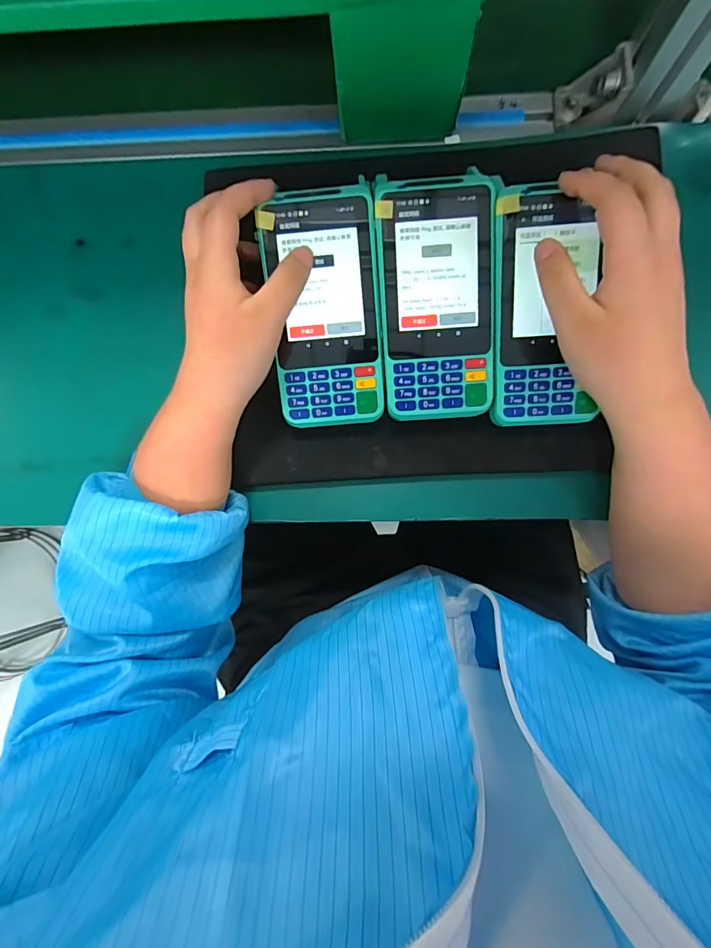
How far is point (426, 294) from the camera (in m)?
0.28
